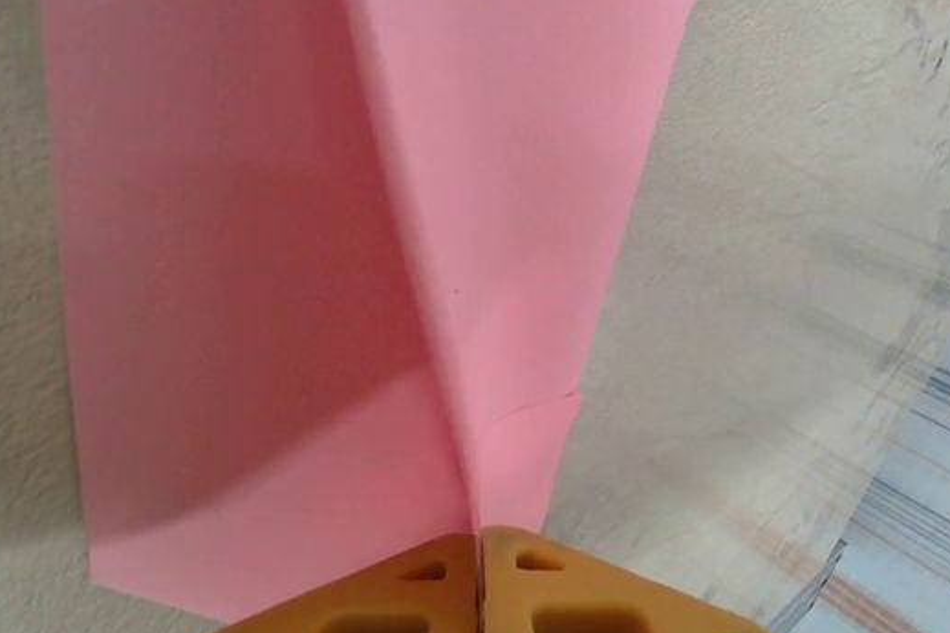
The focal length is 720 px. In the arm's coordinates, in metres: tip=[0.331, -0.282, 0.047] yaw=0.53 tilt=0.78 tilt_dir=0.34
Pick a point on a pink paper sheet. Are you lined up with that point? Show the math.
Pink paper sheet: pixel (354, 97)
Going straight down, the gripper lands at: (349, 448)
Offset right in the picture: about 0.007 m
Offset up in the picture: about 0.054 m
Picture right, in the arm's axes = (cos(yaw), sin(yaw)) = (cos(0.53), sin(0.53)) = (0.863, 0.506)
Picture up, in the arm's axes = (-sin(yaw), cos(yaw)) = (-0.506, 0.863)
Move = offset right * picture right + offset up * picture up = 0.007 * (0.863, 0.506) + 0.054 * (-0.506, 0.863) = (-0.021, 0.050) m
Target = tip + move = (0.331, -0.282) + (-0.021, 0.050) = (0.310, -0.232) m
Length of the move = sqrt((-0.021)^2 + 0.050^2) = 0.054 m
Lined up (within 0.02 m)? 0.054 >= 0.02, so no
